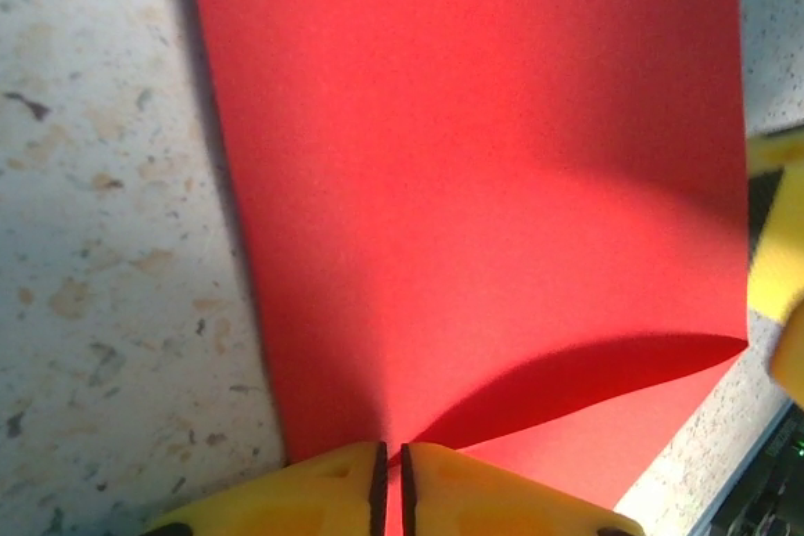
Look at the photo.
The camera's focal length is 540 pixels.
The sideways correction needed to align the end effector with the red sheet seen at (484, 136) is 0.014 metres to the right.
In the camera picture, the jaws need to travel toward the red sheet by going up.
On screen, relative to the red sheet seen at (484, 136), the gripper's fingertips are lower.
